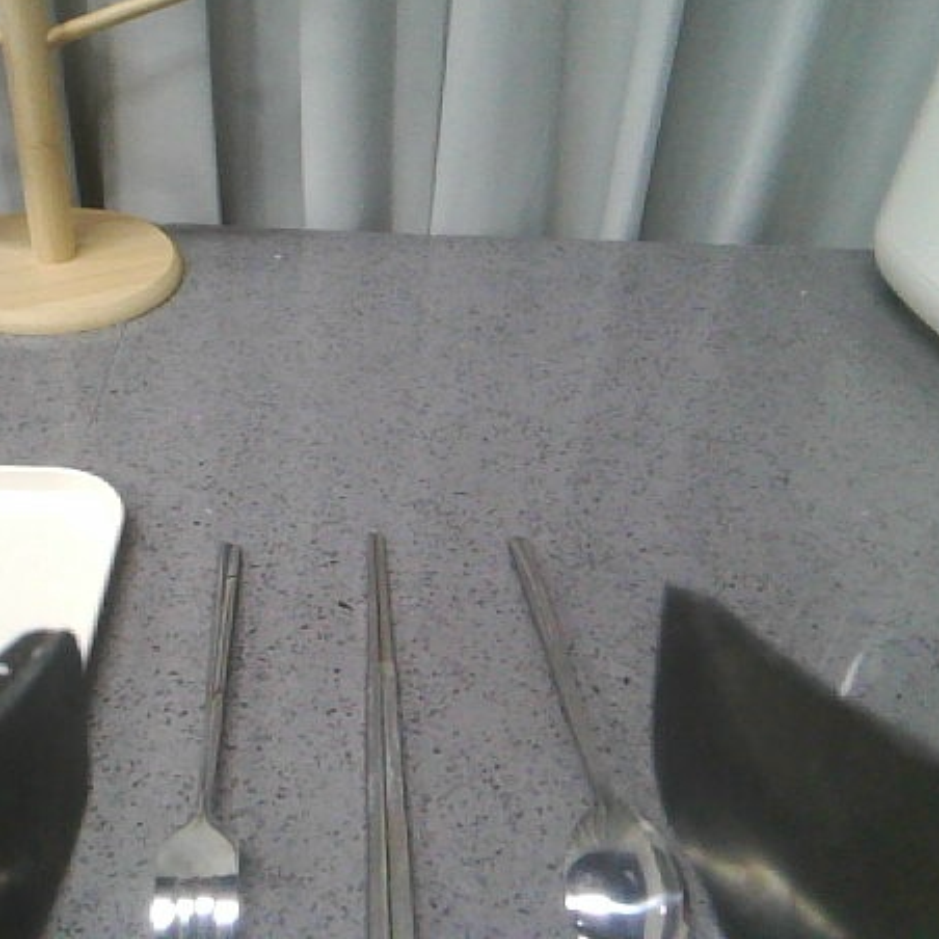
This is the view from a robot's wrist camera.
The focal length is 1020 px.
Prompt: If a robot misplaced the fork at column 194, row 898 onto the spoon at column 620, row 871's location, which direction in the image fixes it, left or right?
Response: Left.

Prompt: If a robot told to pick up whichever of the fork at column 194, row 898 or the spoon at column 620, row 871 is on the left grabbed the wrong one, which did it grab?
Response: The spoon.

